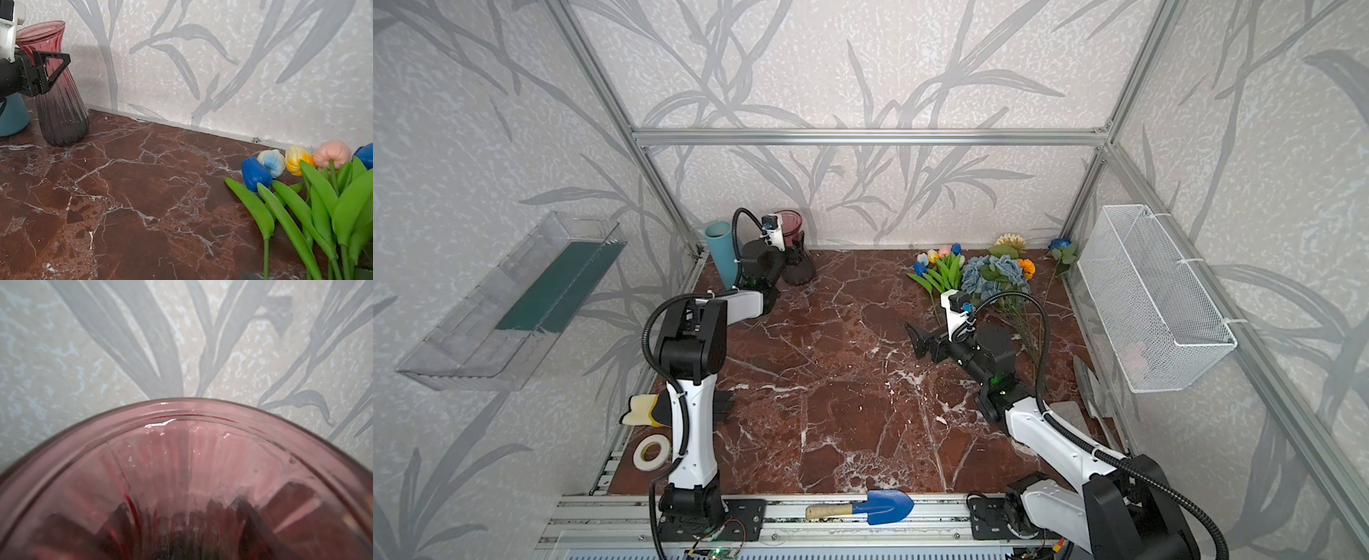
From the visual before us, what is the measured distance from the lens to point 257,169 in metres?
0.412

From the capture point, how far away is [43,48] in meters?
0.405

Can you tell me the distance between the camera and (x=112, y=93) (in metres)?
0.645

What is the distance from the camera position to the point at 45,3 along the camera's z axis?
570mm

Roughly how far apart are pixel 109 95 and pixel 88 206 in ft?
1.060

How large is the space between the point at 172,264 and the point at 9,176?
1.085 feet

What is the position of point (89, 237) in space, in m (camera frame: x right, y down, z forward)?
(-0.135, 0.128, 0.358)

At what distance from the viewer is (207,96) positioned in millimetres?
566

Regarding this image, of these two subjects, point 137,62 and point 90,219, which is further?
point 137,62

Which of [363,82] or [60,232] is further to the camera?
[363,82]

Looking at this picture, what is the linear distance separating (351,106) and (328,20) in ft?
0.418

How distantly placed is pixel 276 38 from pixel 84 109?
353 mm

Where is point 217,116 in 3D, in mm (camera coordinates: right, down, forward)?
(53, -44, 581)

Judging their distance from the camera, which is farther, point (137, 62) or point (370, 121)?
point (137, 62)

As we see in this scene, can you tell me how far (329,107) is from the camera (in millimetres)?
511

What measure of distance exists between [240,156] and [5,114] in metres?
0.481

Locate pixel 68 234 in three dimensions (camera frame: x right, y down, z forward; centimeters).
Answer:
(-16.6, 12.7, 35.7)

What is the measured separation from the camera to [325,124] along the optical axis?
527 mm

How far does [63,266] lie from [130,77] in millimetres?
403

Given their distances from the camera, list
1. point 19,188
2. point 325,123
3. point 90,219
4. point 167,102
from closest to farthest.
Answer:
point 90,219, point 19,188, point 325,123, point 167,102

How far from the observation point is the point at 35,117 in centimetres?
60.2

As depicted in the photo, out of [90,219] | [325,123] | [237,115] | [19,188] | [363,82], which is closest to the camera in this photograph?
[90,219]

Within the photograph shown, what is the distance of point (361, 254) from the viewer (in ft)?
1.154
